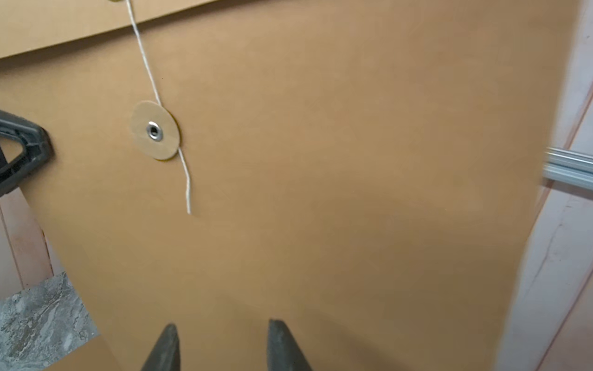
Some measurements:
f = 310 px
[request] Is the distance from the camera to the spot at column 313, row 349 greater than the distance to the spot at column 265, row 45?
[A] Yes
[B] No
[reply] A
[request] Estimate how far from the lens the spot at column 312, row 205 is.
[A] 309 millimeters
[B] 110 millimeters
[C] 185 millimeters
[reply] B
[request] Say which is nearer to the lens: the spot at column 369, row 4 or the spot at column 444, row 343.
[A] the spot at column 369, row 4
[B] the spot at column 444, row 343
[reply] A
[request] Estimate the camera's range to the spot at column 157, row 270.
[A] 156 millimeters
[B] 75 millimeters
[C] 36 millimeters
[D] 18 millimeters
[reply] A
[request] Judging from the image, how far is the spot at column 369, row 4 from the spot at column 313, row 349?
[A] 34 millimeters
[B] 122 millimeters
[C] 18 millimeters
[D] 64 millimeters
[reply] B
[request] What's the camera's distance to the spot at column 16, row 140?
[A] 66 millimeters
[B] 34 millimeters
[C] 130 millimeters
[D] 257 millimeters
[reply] C
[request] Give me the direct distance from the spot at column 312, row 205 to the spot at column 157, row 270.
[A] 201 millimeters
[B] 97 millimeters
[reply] B
